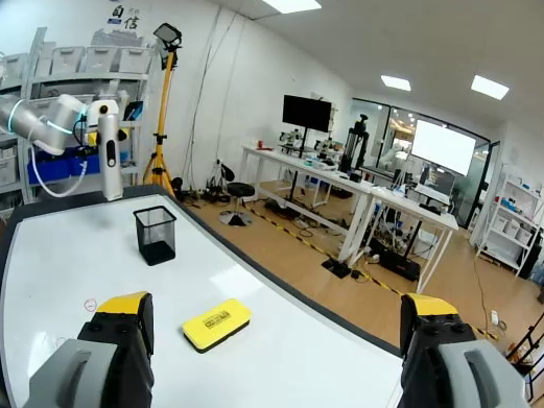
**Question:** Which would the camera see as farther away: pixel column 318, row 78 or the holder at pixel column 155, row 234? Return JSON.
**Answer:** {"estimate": "pixel column 318, row 78"}

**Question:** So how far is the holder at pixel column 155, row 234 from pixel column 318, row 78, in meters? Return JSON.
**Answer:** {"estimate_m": 4.62}

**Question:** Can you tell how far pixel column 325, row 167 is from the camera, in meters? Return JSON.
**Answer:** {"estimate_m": 2.02}

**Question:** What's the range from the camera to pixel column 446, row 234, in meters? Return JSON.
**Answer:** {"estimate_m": 2.99}

